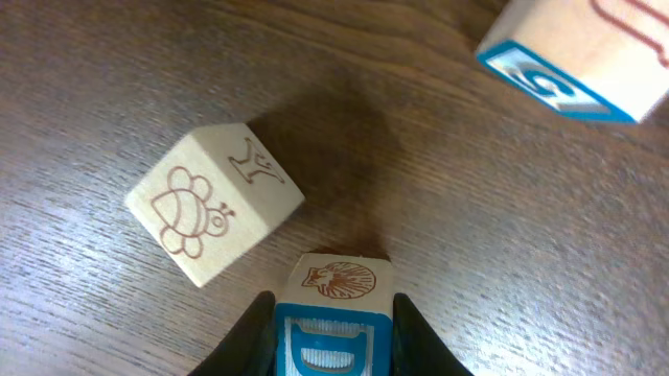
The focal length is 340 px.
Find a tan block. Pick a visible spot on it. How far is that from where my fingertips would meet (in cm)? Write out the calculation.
Where the fingertips would meet: pixel (330, 311), depth ≈ 9.5 cm
Tan block: pixel (216, 194), depth ≈ 8.0 cm
Ahead = object depth - fingertip depth = 8.0 - 9.5 = -1.5 cm
Right of the fingertips ≈ -2.7 cm
Down from the fingertips ≈ -3.3 cm
Distance = sqrt(ahead^2 + right^2 + down^2) = sqrt((-1.5)^2 + (-2.7)^2 + (-3.3)^2) = 4.5 cm
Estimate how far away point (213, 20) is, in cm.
10.2
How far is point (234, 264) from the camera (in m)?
0.120
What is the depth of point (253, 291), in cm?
12.1
